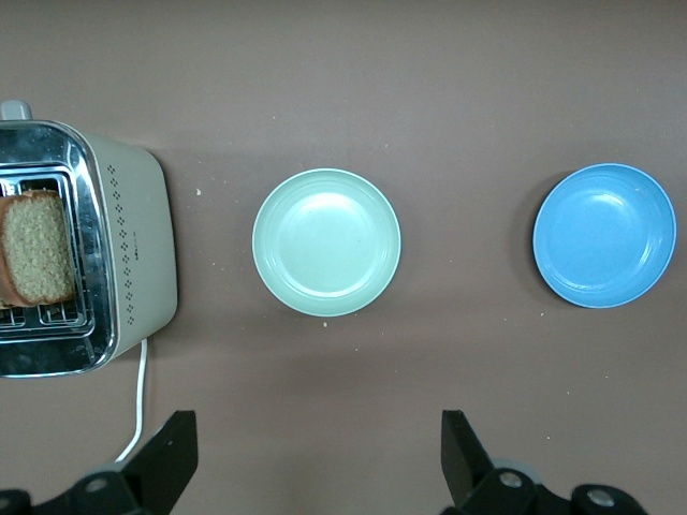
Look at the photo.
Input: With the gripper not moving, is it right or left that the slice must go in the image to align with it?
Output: right
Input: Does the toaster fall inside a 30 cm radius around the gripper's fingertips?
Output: no
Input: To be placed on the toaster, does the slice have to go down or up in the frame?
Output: up
